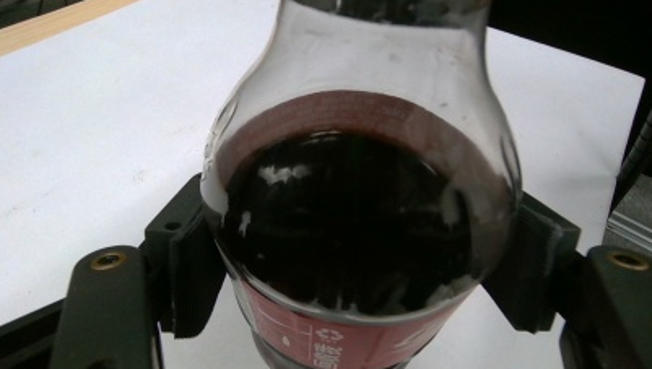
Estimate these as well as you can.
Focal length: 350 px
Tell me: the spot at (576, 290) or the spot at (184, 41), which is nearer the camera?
spot at (576, 290)
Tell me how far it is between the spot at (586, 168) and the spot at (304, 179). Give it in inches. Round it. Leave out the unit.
11
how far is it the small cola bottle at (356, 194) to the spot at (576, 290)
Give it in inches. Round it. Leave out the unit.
2
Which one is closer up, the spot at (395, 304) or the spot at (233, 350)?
spot at (395, 304)
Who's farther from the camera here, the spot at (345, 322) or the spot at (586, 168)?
spot at (586, 168)
